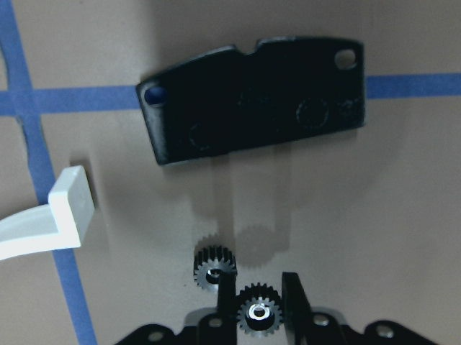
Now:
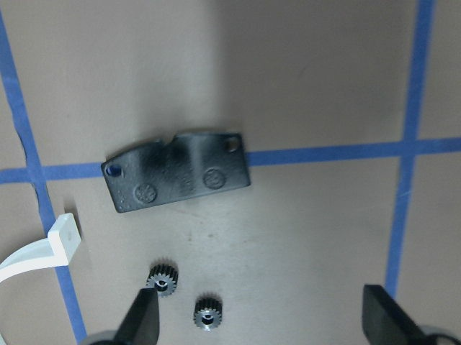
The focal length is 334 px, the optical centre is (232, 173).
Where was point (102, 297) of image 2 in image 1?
[122, 293]
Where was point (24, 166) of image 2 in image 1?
[4, 88]
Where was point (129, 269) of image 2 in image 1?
[164, 253]
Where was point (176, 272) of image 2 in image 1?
[234, 256]
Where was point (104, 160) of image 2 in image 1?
[138, 81]
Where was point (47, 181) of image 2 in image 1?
[43, 115]
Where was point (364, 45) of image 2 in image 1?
out of view
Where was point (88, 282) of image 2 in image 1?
[103, 272]
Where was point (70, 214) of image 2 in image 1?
[81, 168]
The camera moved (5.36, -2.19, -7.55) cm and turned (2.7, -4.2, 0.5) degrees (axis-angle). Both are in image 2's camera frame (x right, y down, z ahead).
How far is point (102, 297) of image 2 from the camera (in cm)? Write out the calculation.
In image 1: (122, 293)
Lens distortion: small
Without the rotation = (122, 293) rotated by (-2.7, 4.2, -0.5) degrees = (148, 309)
Parallax in x = 148 - 102 = 46 px
Pixels from centre = 148 - 232 = -84 px
Depth = (focal length * move right - pixels from centre * move ahead) / parallax = (334 * 5.36 - (-84) * (-7.55)) / 46 = (1790.24 - 634.2) / 46 = 1156.04 / 46 = 25.1 cm
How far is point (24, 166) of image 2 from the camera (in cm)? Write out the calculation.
In image 1: (4, 88)
Lens distortion: small
Without the rotation = (4, 88) rotated by (-2.7, 4.2, -0.5) degrees = (40, 110)
Parallax in y = 110 - 166 = -56 px
Pixels from centre = 110 - 173 = -63 px
Depth = (focal length * move down - pixels from centre * move ahead) / parallax = (334 * (-2.19) - (-63) * (-7.55)) / (-56) = (-731.46 - 475.65) / (-56) = -1207.11 / (-56) = 21.6 cm
